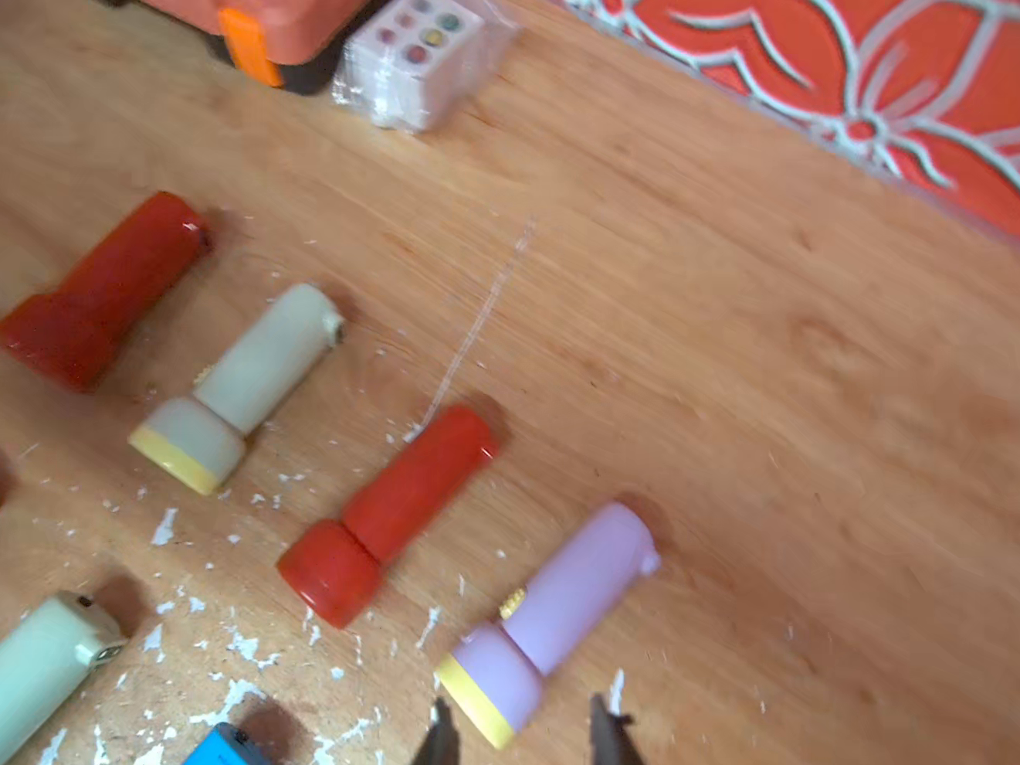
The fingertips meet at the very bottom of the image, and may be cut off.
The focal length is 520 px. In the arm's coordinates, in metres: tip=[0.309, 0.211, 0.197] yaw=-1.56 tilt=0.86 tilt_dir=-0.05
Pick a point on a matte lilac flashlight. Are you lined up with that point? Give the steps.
Matte lilac flashlight: at (510, 653)
Going straight down, the gripper lands at: (499, 708)
Error right in the image ~ 0.004 m
Error up in the image ~ 0.021 m
Image right, in the arm's axes = (cos(yaw), sin(yaw)) = (cos(-1.56), sin(-1.56)) = (0.011, -1.000)
Image up, in the arm's axes = (-sin(yaw), cos(yaw)) = (1.000, 0.011)
Move = error right * image right + error up * image up = 0.004 * (0.011, -1.000) + 0.021 * (1.000, 0.011) = (0.021, -0.004) m
Goal = tip + move = (0.309, 0.211) + (0.021, -0.004) = (0.330, 0.207) m
Length of the move = sqrt(0.021**2 + (-0.004)**2) = 0.021 m
Lined up (within 0.02 m)? 0.021 >= 0.02, so no
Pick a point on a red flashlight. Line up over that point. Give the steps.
Red flashlight: at (62, 331)
Going straight down, the gripper lands at: (499, 708)
Error right in the image ~ -0.239 m
Error up in the image ~ 0.168 m
Image right, in the arm's axes = (cos(yaw), sin(yaw)) = (cos(-1.56), sin(-1.56)) = (0.011, -1.000)
Image up, in the arm's axes = (-sin(yaw), cos(yaw)) = (1.000, 0.011)
Move = error right * image right + error up * image up = -0.239 * (0.011, -1.000) + 0.168 * (1.000, 0.011) = (0.165, 0.241) m
Goal = tip + move = (0.309, 0.211) + (0.165, 0.241) = (0.474, 0.452) m
Length of the move = sqrt(0.165**2 + 0.241**2) = 0.292 m
Lined up before the move (within 0.02 m)? 0.292 >= 0.02, so no
